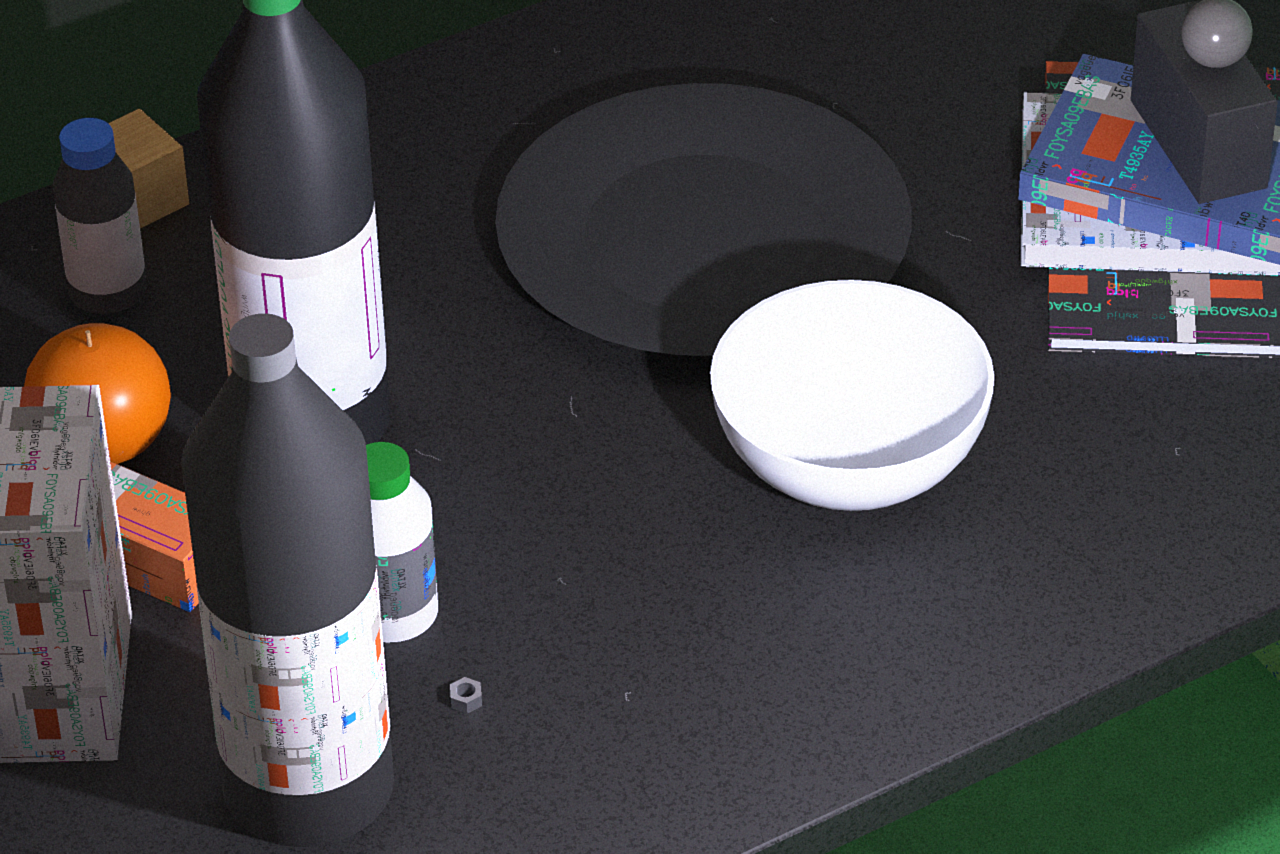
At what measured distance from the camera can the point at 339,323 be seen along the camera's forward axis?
7.345ft

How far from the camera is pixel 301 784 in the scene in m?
2.074

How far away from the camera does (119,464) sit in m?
2.311

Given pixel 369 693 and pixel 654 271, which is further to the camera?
pixel 654 271

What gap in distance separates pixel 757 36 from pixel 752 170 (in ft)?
0.437

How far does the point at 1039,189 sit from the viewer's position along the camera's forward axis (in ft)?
7.902

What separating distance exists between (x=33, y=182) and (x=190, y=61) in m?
0.136

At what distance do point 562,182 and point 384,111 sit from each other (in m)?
0.137

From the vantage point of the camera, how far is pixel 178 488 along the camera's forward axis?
2.296 meters

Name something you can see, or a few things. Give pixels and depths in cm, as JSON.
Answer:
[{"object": "plate", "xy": [696, 211], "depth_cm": 245.2}, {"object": "bottle", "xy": [288, 597], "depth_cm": 198.2}]

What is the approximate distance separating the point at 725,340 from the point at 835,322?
0.255 feet

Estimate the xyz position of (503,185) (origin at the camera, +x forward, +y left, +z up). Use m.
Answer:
(2.452, 0.080, 0.142)

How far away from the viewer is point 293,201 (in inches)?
85.46

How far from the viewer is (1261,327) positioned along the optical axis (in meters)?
2.363

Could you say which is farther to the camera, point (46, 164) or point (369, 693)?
point (46, 164)

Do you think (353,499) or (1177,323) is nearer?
(353,499)

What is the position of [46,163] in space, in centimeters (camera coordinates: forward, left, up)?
(284.6, 40.6, 18.0)

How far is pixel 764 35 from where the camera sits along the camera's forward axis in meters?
2.578
